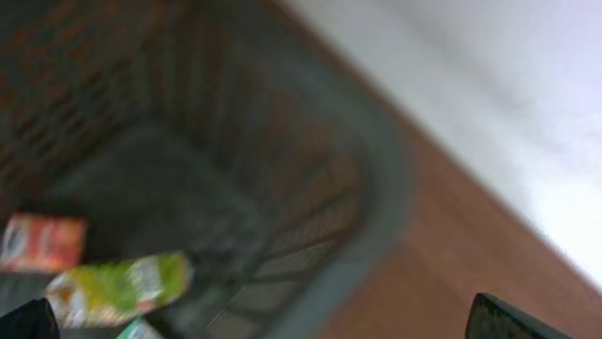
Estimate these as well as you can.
Suppose the photo fades out column by column, beginning on the left. Is the small orange packet at pixel (43, 240) gone before the middle of the picture? Answer in JSON.
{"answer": "yes"}
Where should a highlight box go to cover the small orange packet at pixel (43, 240), right or left? Answer in JSON.
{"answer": "left"}
Trimming the picture strip by strip from its bottom, does the small orange packet at pixel (43, 240) survive longer than the green packet at pixel (98, 294)? Answer in JSON.
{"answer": "yes"}
